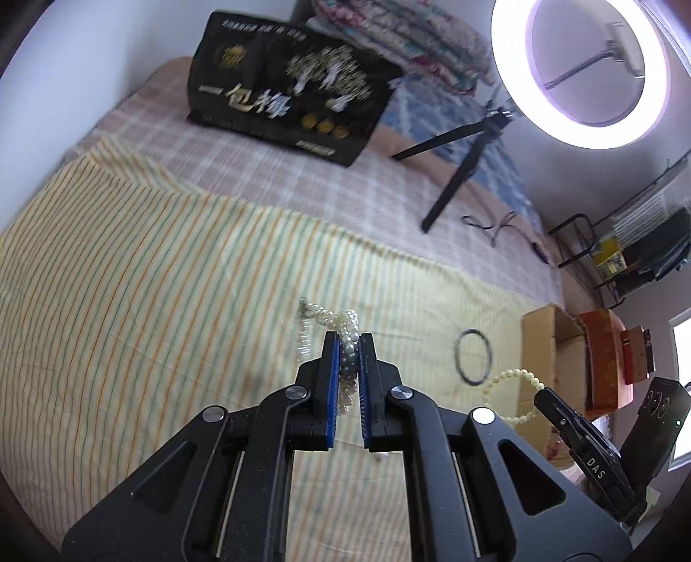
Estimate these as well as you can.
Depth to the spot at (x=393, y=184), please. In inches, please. 14.2 in
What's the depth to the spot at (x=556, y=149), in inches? 48.9 in
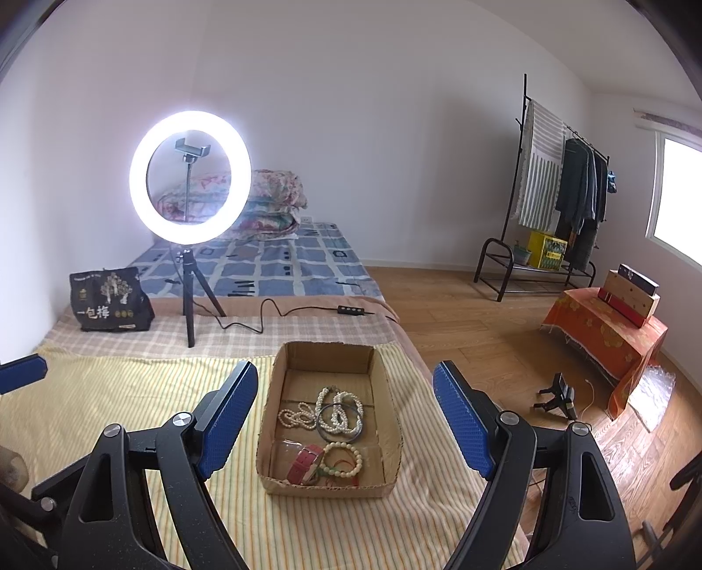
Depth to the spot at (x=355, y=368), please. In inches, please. 19.1 in
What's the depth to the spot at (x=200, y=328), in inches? 21.9 in
